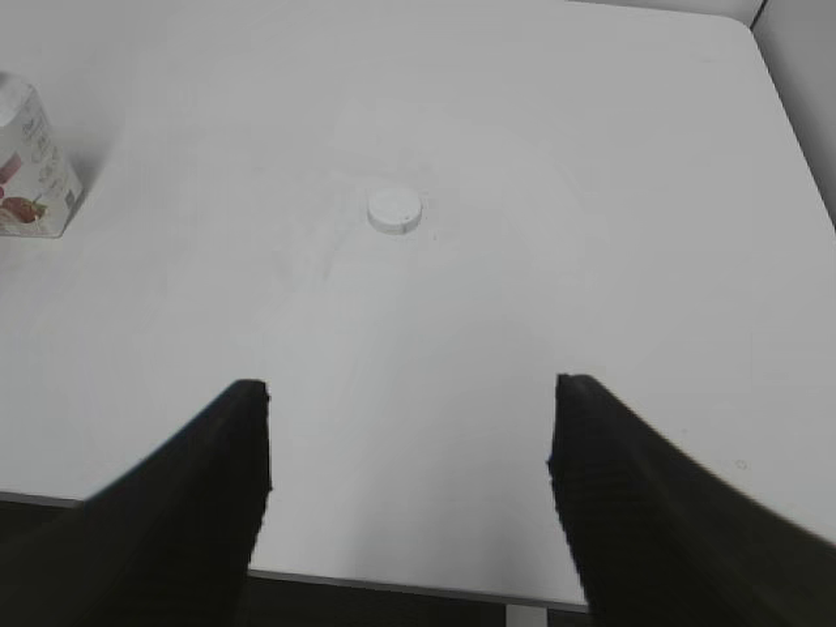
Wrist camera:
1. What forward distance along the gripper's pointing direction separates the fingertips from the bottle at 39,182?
Approx. 0.311 m.
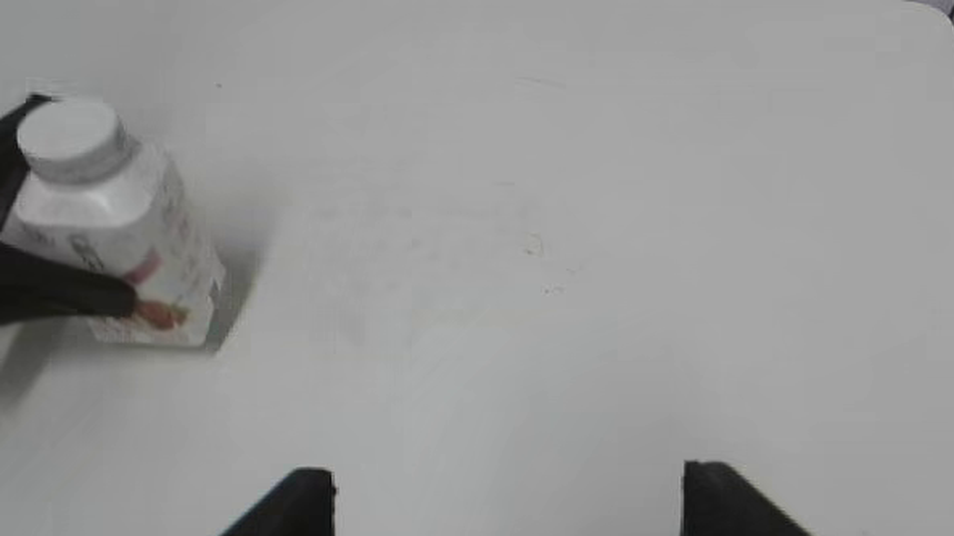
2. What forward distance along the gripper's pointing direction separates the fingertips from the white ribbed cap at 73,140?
Approx. 0.234 m.
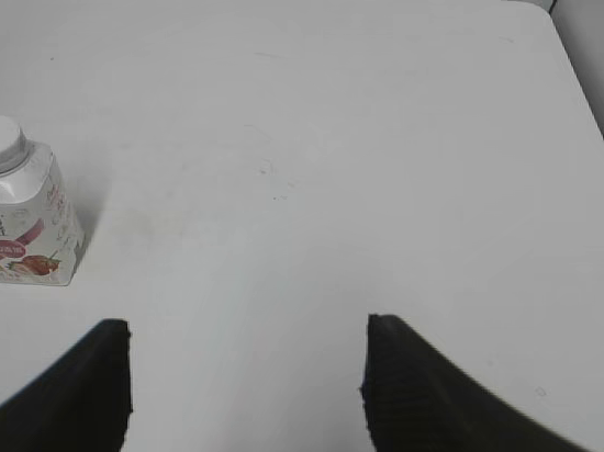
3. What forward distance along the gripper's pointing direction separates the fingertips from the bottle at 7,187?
Approx. 0.204 m.
